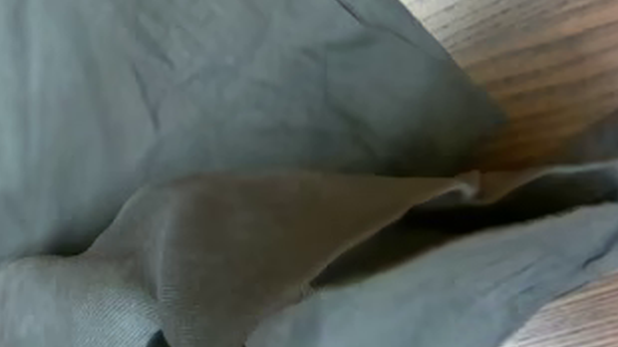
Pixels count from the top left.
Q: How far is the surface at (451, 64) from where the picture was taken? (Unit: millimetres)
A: Approximately 284 millimetres
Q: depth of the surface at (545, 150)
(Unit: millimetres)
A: Approximately 292 millimetres
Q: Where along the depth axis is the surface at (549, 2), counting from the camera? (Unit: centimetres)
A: Approximately 27.7 centimetres
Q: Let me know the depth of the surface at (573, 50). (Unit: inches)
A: Approximately 11.0 inches
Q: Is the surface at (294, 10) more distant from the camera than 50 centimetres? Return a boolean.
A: False
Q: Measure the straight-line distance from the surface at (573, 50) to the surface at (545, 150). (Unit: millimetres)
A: Approximately 42 millimetres
